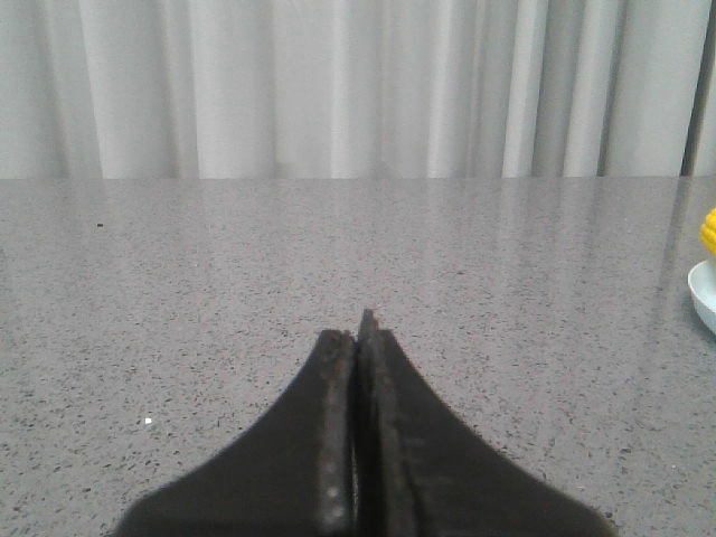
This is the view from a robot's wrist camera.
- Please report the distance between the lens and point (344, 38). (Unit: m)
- 0.686 m
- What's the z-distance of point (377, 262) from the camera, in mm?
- 451 mm
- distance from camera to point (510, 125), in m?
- 0.736 m
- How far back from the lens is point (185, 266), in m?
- 0.443 m
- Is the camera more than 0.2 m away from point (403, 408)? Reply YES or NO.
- NO
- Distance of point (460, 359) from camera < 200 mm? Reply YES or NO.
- NO
